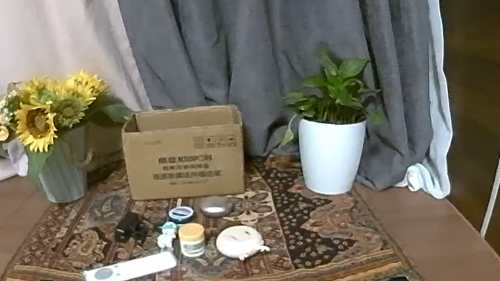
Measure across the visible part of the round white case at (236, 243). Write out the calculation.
Physical size ≈ 6.9 cm
Edges: (218, 251), (260, 234)
Size in pixels = √((260 − 218)² + (251 − 234)²) = 45 px
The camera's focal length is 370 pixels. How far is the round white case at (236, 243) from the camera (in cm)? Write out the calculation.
Depth = focal length × physical size / size in pixels = 370 × 6.9 / 45 = 56.7 cm
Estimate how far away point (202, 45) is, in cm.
77.0
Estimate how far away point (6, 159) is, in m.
0.93
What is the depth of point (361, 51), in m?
0.68
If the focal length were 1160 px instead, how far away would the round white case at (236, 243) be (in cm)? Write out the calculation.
Depth = focal length × physical size / size in pixels = 1160 × 6.9 / 45 = 177.9 cm
